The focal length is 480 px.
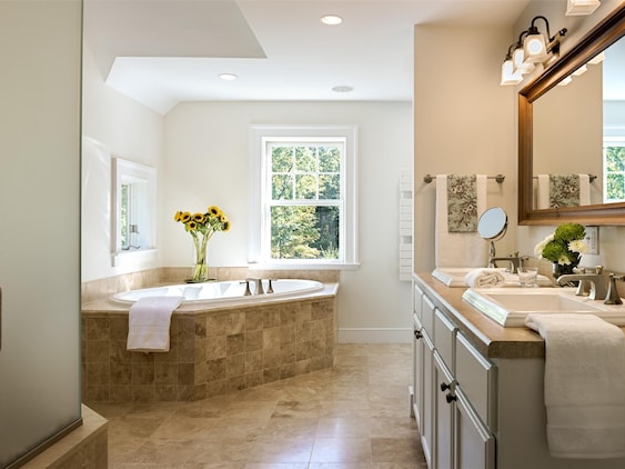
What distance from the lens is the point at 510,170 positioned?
283 cm

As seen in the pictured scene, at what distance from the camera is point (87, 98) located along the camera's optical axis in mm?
3398

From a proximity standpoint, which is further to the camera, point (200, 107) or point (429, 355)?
point (200, 107)

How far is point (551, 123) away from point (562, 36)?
0.40 metres

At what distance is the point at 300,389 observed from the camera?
11.2 ft

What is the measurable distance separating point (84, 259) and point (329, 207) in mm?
2326

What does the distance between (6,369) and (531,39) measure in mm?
2468

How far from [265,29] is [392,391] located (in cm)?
255

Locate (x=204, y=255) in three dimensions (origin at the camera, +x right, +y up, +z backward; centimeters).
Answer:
(-103, -20, -459)

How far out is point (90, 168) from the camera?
11.2ft

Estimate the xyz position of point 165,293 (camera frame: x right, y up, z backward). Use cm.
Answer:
(-129, -52, -424)

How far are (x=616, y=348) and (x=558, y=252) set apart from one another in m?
0.85

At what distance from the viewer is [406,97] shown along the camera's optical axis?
14.7 ft

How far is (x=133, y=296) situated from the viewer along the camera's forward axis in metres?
3.68

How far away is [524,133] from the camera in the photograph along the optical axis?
2.62 m

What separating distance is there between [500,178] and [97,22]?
2.72 meters

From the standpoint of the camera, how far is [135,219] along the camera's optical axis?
14.6 feet

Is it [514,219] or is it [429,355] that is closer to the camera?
[429,355]

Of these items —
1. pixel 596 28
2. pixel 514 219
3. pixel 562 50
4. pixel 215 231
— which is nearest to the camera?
pixel 596 28

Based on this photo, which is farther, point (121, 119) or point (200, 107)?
point (200, 107)

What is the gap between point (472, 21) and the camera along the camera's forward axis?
2.80 meters

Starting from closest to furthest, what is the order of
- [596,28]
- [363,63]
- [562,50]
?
[596,28], [562,50], [363,63]

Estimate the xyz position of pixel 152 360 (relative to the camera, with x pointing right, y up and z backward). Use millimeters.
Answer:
(-1057, -834, -3181)
